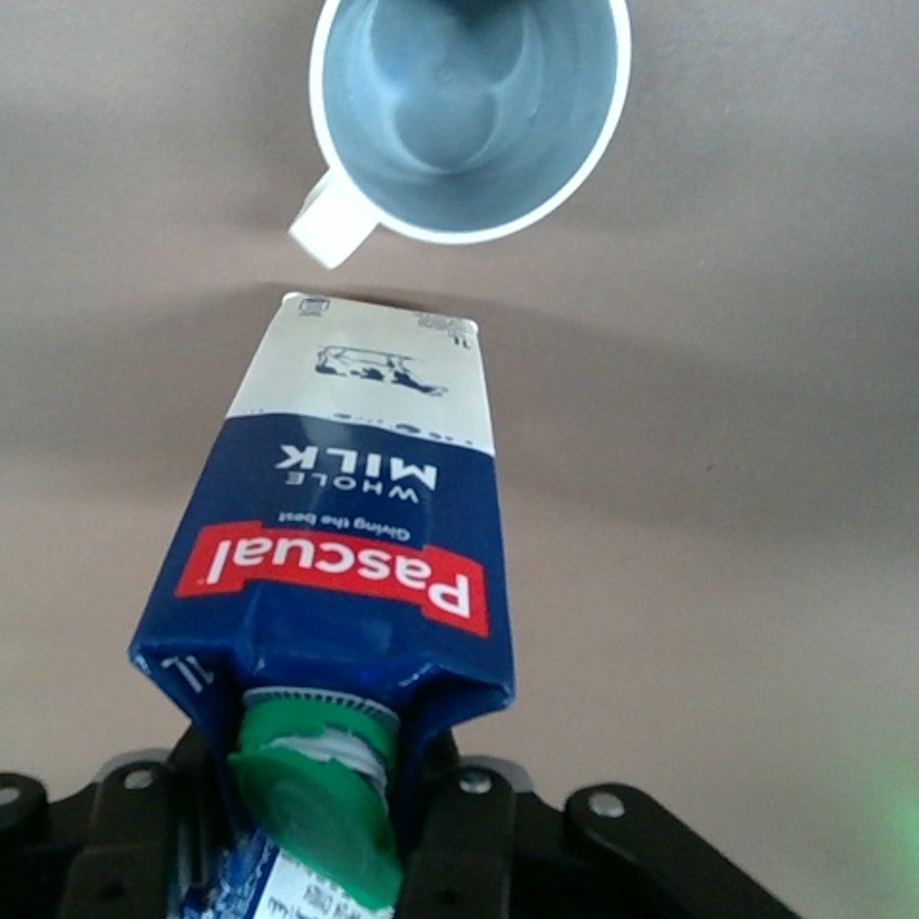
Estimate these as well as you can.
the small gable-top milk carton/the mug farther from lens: the mug
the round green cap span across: 2.4 centimetres
